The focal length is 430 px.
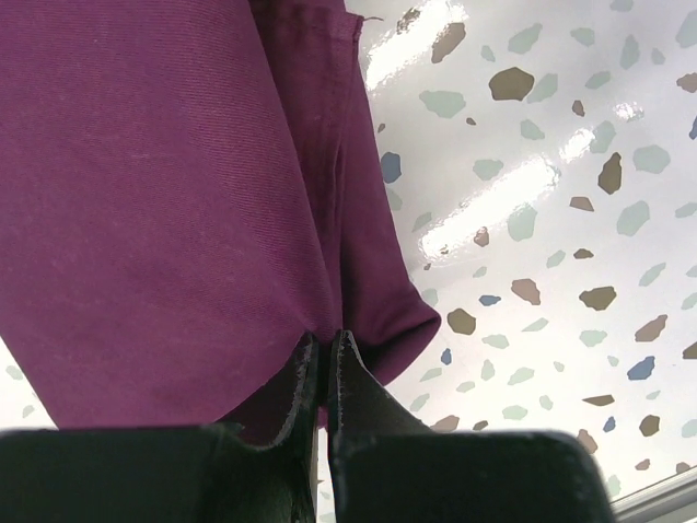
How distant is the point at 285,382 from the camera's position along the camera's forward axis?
0.316 feet

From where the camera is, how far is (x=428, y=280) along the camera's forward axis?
24.3 centimetres

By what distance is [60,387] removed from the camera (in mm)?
229

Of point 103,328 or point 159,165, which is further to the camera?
point 103,328

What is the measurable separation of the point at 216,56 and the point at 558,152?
6.68 inches

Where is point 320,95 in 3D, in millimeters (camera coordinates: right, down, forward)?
(-12, -73, 188)

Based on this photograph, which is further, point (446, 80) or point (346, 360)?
point (446, 80)

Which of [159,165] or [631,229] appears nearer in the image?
[159,165]

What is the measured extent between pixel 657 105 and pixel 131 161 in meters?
0.246

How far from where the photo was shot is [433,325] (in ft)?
0.713

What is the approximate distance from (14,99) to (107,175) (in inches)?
1.83

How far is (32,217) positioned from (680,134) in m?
0.315

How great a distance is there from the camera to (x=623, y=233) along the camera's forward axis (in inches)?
8.92

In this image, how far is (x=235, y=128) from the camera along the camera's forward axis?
0.146m

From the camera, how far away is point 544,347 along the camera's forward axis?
0.251m

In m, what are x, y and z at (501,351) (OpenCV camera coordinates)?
(0.092, 0.054, 0.254)

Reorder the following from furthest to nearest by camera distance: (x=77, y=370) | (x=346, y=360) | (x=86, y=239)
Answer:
(x=77, y=370), (x=86, y=239), (x=346, y=360)

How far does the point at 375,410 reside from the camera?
0.080m

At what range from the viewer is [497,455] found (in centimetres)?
3.2

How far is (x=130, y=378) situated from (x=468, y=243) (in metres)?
0.193

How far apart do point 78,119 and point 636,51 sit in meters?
0.252

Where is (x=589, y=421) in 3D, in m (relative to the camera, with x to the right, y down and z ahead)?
(0.153, 0.102, 0.265)

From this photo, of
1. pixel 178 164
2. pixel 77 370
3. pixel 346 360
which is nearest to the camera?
pixel 346 360
